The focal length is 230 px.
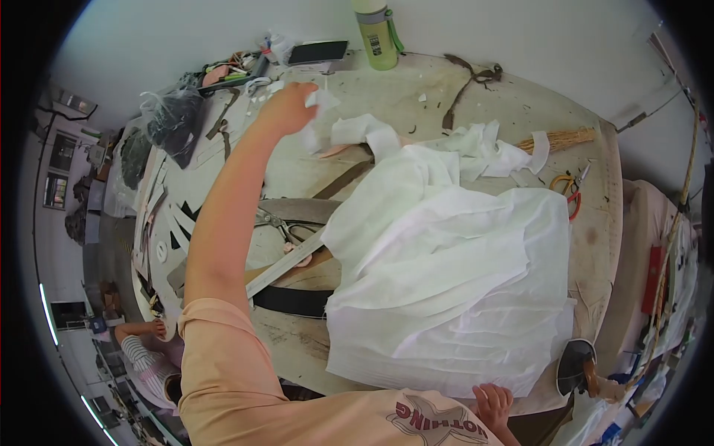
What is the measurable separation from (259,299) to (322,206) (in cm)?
46.4

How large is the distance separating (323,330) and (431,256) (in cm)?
28.7

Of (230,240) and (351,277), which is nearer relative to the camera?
(230,240)

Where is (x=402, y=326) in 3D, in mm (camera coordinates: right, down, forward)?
(63, 210, 401)

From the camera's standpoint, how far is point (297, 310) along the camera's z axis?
69.0 centimetres

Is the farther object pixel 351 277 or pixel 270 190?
pixel 270 190

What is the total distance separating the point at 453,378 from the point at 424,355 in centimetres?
10.6

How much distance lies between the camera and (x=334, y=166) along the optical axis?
488mm

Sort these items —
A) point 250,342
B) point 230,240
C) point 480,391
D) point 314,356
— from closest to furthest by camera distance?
point 250,342 → point 230,240 → point 480,391 → point 314,356

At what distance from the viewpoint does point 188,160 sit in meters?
0.57

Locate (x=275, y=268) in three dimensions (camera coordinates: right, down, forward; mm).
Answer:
(-206, 113, 468)

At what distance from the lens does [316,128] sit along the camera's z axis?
0.51m

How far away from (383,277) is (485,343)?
0.27m

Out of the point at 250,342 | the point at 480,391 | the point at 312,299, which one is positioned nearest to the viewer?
the point at 250,342

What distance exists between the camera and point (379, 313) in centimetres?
40.5

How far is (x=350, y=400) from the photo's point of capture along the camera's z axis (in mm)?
221

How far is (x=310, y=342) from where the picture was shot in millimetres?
465

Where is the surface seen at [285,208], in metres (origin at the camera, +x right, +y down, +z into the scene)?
(-0.185, -0.018, 0.487)

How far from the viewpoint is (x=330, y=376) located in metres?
0.45

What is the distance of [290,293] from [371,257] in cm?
42.6

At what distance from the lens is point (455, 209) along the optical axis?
39.6 centimetres

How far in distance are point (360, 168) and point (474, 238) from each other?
0.27m
